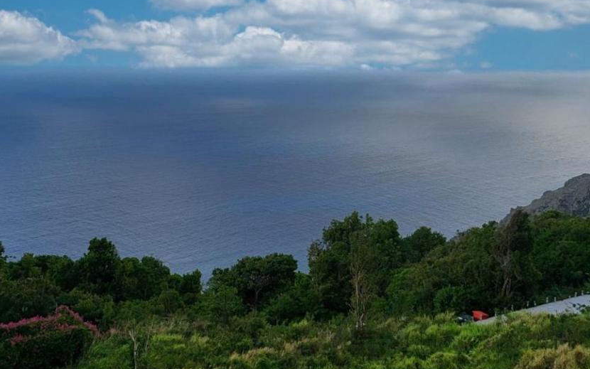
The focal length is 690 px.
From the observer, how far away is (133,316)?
22481mm

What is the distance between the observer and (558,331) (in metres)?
14.7

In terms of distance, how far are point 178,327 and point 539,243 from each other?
20412mm

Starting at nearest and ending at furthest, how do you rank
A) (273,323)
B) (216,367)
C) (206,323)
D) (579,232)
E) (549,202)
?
(216,367) < (206,323) < (273,323) < (579,232) < (549,202)

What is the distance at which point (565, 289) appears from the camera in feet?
93.2

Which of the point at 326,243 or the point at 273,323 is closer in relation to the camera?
the point at 273,323

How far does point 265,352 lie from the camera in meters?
15.3

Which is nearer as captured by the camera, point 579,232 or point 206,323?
point 206,323

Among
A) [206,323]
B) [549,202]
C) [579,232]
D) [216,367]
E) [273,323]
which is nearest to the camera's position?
[216,367]

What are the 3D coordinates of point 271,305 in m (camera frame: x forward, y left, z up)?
(29.41, 1.02, -5.17)

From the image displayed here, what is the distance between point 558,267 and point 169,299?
1700cm

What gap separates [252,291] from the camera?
112 ft

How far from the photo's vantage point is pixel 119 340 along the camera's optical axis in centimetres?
1708

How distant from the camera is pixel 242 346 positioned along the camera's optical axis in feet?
55.2

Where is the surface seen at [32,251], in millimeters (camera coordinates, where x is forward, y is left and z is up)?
(58676, 22463, -5725)

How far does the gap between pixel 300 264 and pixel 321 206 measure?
70.0 feet

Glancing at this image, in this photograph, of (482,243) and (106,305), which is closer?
(106,305)

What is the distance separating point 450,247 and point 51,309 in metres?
22.6

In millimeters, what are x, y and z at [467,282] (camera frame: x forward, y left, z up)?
(27088, -6741, -3847)

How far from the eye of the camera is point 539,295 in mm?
27010

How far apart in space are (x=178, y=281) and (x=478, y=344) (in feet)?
74.9

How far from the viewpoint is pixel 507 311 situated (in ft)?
71.7

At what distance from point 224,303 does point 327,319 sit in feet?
16.9
